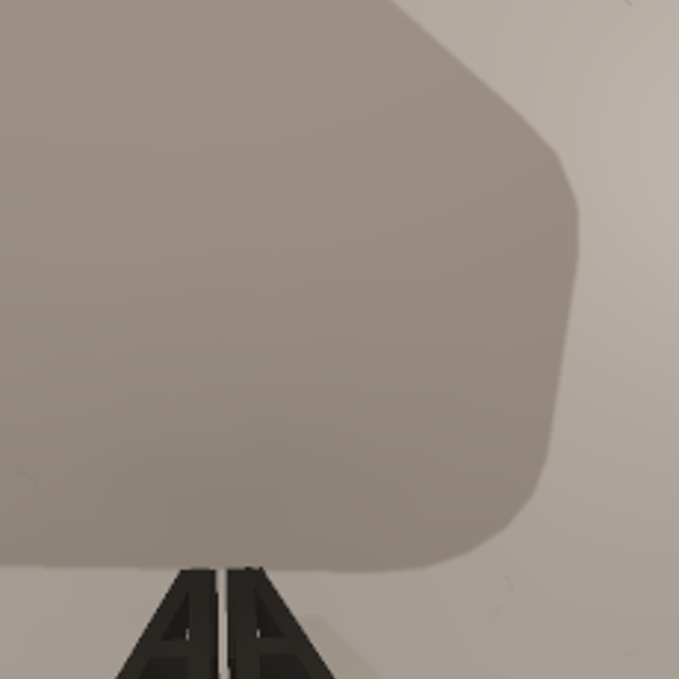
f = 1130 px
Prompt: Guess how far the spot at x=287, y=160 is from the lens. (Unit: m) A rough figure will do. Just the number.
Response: 0.12

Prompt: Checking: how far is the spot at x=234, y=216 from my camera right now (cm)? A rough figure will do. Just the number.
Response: 12

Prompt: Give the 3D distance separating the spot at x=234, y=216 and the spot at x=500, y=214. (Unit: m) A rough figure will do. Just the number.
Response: 0.03

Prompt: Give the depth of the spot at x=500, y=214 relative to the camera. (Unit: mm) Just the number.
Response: 123

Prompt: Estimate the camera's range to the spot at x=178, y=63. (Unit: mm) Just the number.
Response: 112

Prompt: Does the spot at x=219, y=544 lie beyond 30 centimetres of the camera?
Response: No

